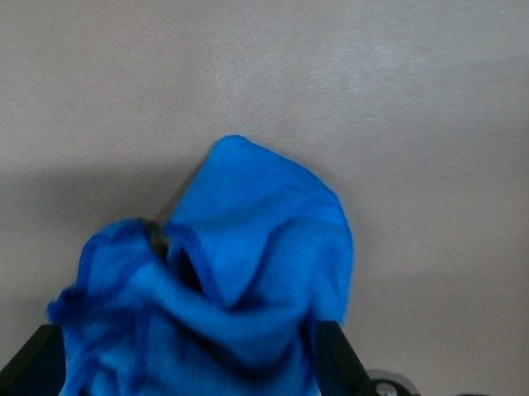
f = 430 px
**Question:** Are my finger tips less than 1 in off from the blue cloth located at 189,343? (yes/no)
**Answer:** yes

